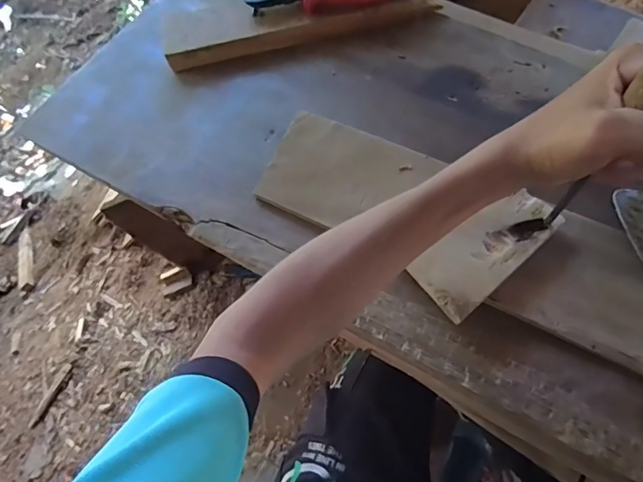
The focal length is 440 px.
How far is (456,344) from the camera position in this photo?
35.0 centimetres

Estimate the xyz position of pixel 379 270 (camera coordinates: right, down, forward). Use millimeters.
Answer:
(36, 18, 270)

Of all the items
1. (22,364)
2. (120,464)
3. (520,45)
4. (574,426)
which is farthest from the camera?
(22,364)

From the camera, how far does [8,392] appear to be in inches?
50.77

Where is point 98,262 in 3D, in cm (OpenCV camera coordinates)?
(-70.2, 6.6, 146.8)

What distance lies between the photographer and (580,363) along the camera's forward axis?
0.332m

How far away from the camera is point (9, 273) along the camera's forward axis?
194.6 cm

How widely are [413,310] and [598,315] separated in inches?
5.62

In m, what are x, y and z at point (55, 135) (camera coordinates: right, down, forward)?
(-0.270, -0.108, 0.471)

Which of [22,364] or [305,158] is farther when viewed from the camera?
[22,364]

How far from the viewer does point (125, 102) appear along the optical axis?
0.484m

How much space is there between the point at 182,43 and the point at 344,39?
0.563 feet

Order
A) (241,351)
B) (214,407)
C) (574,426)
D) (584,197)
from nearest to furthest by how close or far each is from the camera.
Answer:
(214,407) → (241,351) → (574,426) → (584,197)

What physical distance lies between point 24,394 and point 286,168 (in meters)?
1.223

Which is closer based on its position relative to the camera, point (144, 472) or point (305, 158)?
point (144, 472)

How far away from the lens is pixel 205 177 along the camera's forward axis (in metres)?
0.441

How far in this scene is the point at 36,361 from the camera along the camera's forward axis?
130.9 centimetres

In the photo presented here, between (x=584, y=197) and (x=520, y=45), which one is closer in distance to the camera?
(x=584, y=197)

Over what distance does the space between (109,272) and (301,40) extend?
1.149 meters

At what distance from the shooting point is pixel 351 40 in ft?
1.580

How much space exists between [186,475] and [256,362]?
0.222 feet

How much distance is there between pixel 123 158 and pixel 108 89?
9.3 centimetres

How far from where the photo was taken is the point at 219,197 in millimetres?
430
